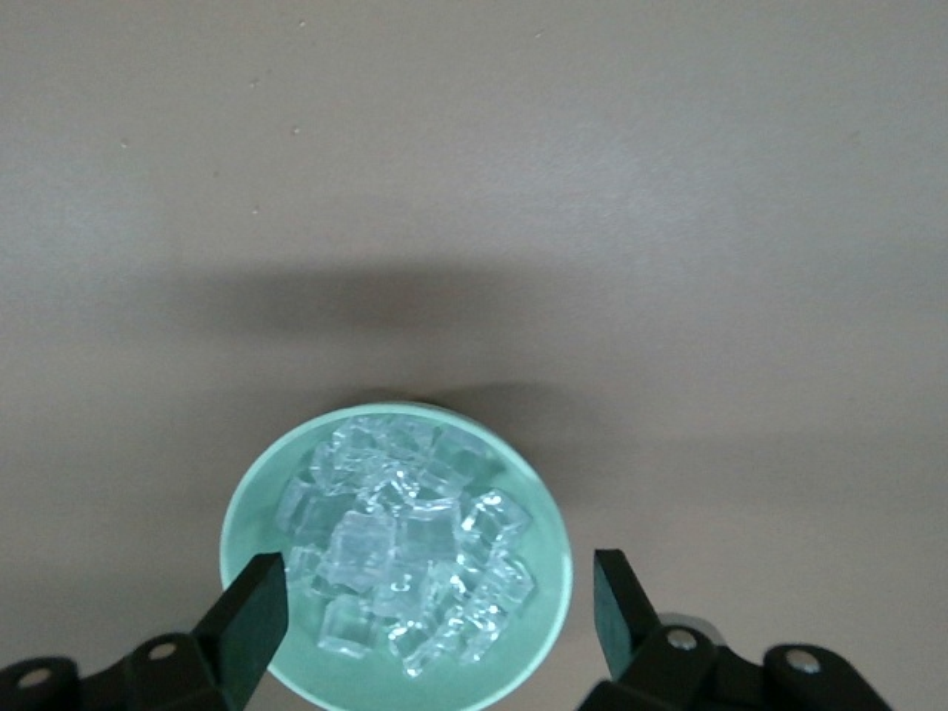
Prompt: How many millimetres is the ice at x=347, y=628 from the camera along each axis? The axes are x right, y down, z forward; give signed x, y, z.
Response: [-57, 120, 252]

